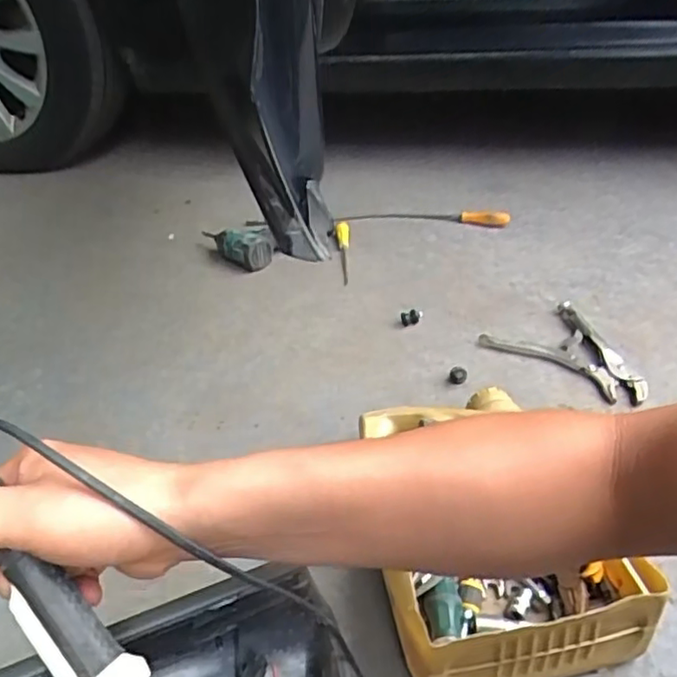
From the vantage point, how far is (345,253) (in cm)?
115.2

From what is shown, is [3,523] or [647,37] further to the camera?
[647,37]

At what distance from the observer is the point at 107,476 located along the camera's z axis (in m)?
0.287

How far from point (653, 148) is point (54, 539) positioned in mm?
1774

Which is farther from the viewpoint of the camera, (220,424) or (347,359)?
(347,359)

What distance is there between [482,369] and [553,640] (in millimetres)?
418

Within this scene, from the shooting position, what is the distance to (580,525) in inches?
12.66

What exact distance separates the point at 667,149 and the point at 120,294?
143.1cm

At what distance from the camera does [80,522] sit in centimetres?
26.8

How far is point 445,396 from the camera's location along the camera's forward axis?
0.816m

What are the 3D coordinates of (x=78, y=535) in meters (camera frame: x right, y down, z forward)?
(-0.110, 0.083, 0.267)

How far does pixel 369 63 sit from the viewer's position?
57.71 inches

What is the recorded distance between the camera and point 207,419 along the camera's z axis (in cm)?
81.0

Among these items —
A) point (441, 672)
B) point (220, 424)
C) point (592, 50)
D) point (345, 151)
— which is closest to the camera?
point (441, 672)

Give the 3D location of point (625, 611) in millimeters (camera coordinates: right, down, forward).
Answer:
(221, 211, 485)

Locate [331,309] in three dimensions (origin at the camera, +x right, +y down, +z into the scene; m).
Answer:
(-0.012, -0.047, 1.028)

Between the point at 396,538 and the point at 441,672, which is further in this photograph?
the point at 441,672

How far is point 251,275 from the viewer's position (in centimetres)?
111.8

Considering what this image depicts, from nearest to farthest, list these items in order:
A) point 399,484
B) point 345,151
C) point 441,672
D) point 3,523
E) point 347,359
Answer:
point 3,523 → point 399,484 → point 441,672 → point 347,359 → point 345,151

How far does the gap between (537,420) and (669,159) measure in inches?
59.51

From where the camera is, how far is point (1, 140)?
1.537m

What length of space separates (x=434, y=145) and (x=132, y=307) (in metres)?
0.930

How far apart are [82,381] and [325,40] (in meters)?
0.565
